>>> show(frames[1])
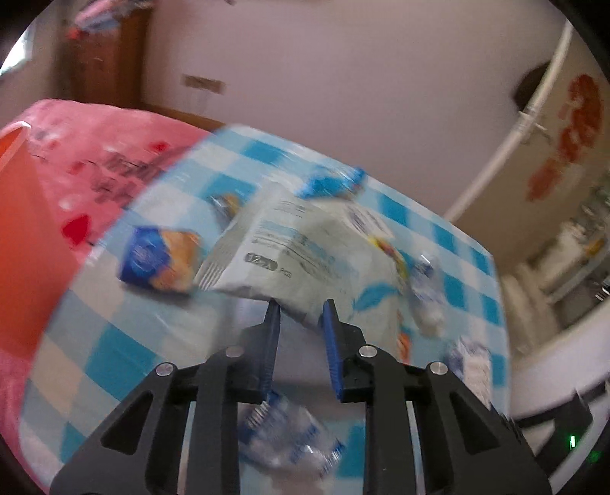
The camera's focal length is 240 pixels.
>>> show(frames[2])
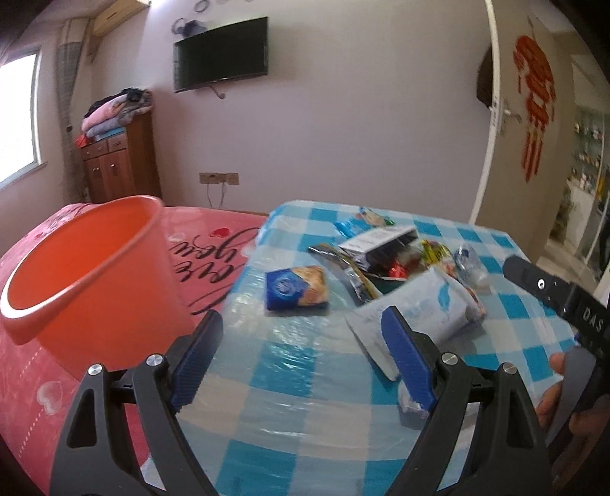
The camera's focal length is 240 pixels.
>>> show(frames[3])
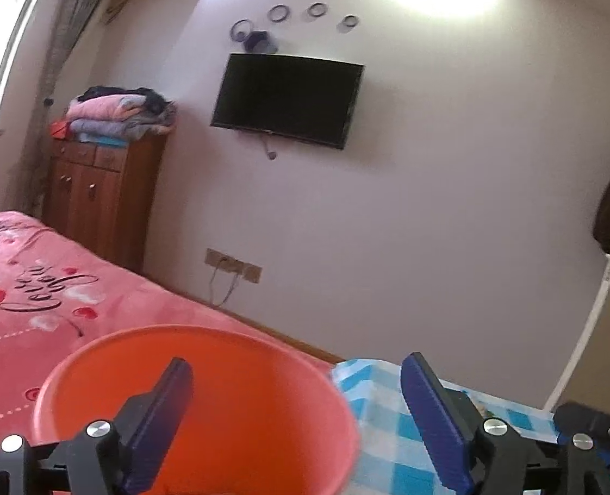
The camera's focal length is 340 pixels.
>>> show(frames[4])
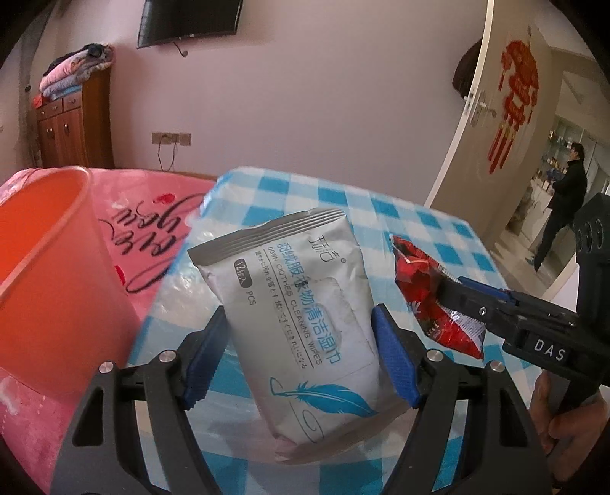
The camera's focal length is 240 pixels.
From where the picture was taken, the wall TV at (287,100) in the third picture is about 59 inches away.
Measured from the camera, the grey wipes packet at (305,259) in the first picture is 5 inches away.
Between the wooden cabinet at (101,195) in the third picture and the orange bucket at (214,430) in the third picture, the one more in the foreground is the orange bucket.
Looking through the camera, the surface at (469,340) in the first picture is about 10 inches away.
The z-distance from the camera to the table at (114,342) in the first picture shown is 5 inches.
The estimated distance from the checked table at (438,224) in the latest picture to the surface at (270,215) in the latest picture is 15 inches.
